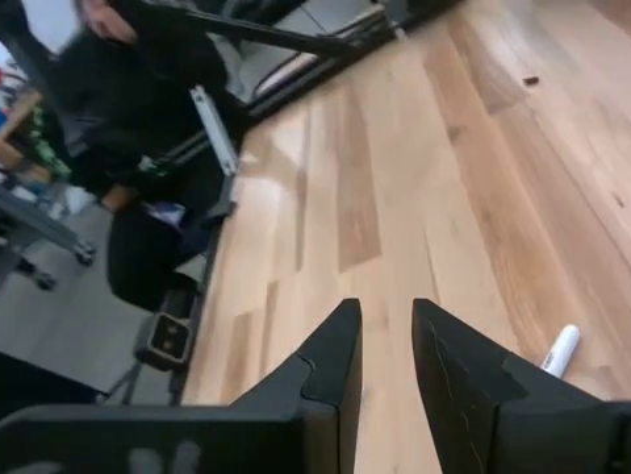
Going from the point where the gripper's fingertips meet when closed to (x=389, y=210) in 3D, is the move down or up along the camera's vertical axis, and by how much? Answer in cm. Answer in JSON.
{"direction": "up", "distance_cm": 4.5}

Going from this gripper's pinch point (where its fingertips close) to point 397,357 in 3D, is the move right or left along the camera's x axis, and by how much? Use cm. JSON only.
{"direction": "right", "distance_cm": 4.2}

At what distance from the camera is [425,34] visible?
0.578m

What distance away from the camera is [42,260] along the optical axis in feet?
12.166

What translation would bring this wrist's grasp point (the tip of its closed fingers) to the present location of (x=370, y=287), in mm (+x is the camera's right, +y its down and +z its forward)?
(29, 24, 253)

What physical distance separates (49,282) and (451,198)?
12.687 ft

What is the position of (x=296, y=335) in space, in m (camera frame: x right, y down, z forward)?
(-0.016, 0.087, 0.381)

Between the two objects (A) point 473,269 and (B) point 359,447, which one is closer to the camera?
(B) point 359,447

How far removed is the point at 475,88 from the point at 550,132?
0.403 ft

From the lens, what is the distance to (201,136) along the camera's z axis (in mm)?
798

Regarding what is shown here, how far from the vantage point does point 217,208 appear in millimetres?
611

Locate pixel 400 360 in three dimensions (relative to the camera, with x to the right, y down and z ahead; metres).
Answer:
(0.061, 0.088, 0.301)

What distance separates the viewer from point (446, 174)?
15.29 inches

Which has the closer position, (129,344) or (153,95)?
(153,95)

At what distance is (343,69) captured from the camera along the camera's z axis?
66.7cm

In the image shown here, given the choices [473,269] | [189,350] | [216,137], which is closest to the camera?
[473,269]

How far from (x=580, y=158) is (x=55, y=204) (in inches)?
165.78

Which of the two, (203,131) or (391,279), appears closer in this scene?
(391,279)

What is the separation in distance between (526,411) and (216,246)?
0.538 meters

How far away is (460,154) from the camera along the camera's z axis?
39.2 cm

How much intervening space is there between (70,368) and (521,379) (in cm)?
288.4

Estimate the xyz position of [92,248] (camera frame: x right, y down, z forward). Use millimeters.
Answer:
(-1714, 86, 3401)

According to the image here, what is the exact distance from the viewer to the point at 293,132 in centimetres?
63.9

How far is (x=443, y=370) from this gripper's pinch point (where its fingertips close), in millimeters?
30

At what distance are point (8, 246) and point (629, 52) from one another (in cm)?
392.9

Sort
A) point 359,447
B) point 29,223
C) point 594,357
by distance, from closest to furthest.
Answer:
point 594,357 < point 359,447 < point 29,223

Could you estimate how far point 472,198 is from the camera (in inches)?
13.87
